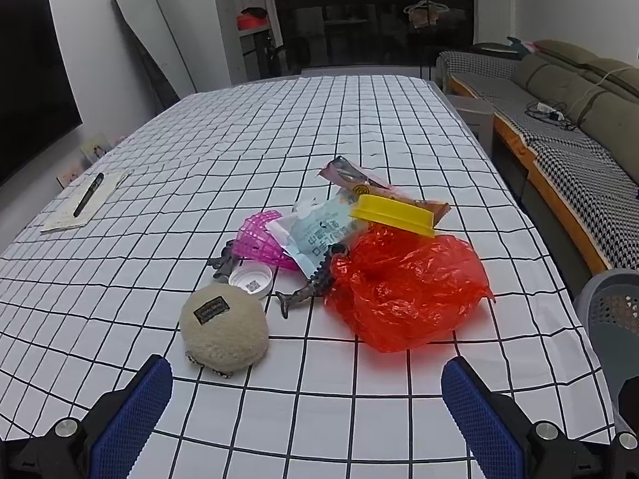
Which object lies further away from the lens, the beige fuzzy ball or the pen? Answer: the pen
What width must the gripper clear to close on the beige fuzzy ball? Answer: approximately 6.4cm
So how far is the red plastic bag located at [403, 289] from the beige fuzzy ball located at [223, 323]? Answer: approximately 12.8cm
I want to know how far the pen located at [98, 178] is from the yellow bowl located at [381, 210]. Answer: approximately 57.6cm
